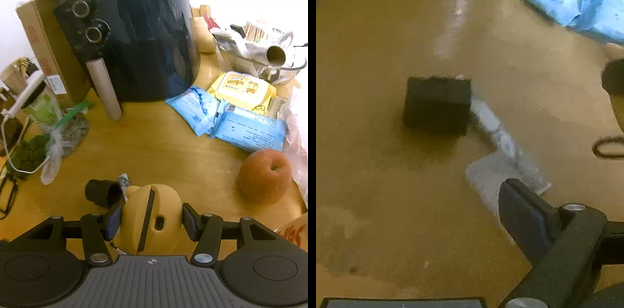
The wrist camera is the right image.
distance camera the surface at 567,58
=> about 15.6 in
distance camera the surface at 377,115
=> about 12.1 in
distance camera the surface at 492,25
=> about 15.5 in
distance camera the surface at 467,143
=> about 12.5 in
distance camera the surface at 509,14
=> about 16.2 in
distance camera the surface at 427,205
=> about 11.1 in
